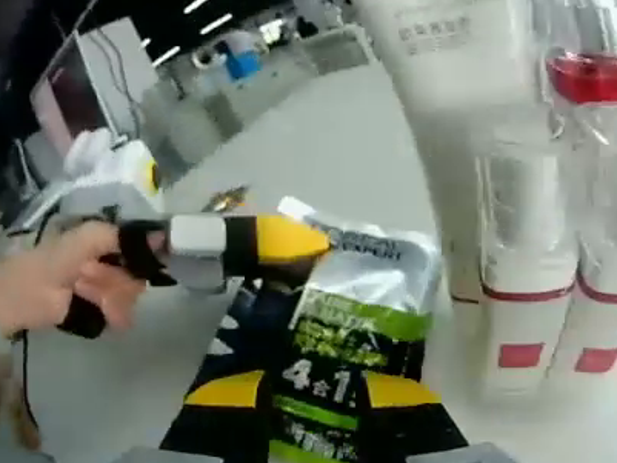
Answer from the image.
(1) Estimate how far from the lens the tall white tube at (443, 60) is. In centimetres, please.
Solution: 8.0 centimetres
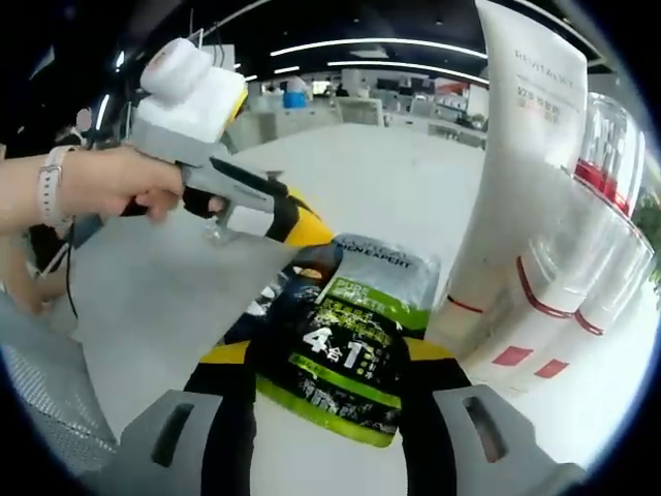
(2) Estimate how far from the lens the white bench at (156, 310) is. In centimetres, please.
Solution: 13.9 centimetres
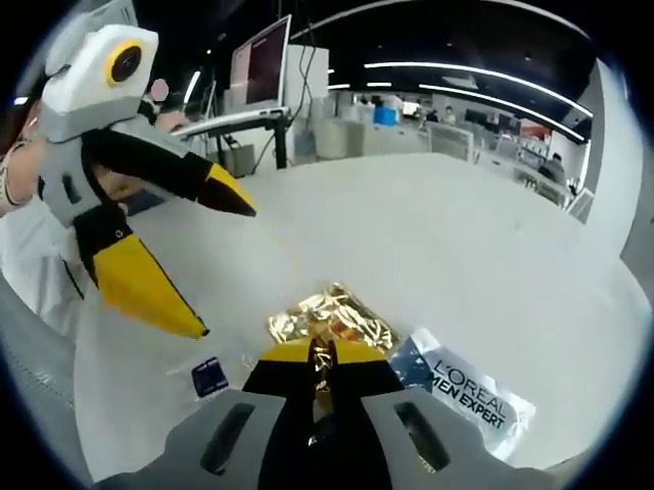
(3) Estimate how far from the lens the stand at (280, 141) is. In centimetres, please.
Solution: 58.3 centimetres
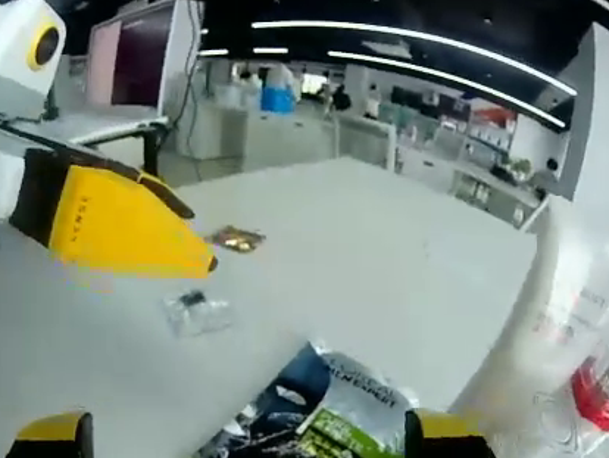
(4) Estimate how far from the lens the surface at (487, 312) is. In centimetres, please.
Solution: 36.6 centimetres
